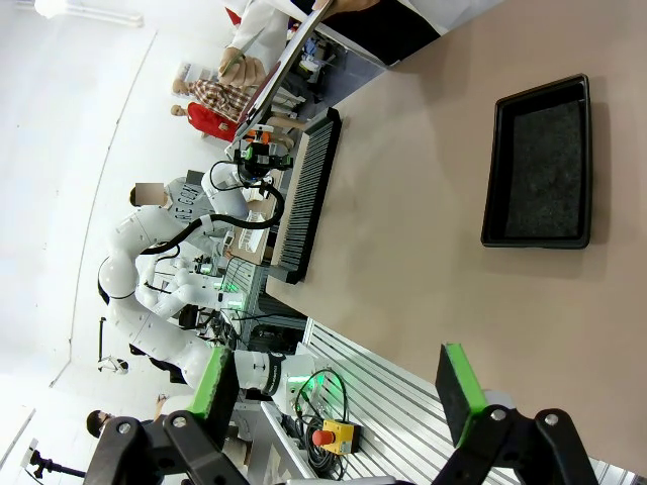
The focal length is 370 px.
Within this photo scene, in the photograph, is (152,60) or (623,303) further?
(152,60)

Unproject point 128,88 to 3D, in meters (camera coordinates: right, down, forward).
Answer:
(-2.909, -2.393, 4.457)

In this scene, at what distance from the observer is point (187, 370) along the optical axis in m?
0.940

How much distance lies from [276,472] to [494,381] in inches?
37.28

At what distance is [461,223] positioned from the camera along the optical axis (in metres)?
0.465

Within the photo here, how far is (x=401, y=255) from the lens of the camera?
57.4cm

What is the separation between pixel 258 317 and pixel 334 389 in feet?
3.896

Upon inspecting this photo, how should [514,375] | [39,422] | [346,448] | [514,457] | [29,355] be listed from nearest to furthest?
1. [514,457]
2. [514,375]
3. [346,448]
4. [39,422]
5. [29,355]

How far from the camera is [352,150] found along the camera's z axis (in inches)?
33.14

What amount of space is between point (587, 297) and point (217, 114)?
463.3cm

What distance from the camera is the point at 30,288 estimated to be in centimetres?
409.6

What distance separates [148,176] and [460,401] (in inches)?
217.85

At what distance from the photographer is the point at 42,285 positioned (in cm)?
420.0

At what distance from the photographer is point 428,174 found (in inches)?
21.85

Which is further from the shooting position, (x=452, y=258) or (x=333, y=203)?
(x=333, y=203)

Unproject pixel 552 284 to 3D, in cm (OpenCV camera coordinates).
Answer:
(23.1, 3.5, 31.8)

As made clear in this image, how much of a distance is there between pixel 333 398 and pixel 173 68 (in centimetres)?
545.3

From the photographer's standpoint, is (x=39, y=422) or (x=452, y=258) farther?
(x=39, y=422)

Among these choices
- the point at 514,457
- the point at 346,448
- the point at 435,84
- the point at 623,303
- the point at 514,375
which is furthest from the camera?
the point at 346,448

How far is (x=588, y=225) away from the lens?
27.0cm

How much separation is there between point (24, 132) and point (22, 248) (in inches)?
66.56

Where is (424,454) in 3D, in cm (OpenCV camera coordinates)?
(18.7, 38.7, 59.5)

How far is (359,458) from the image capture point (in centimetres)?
76.2
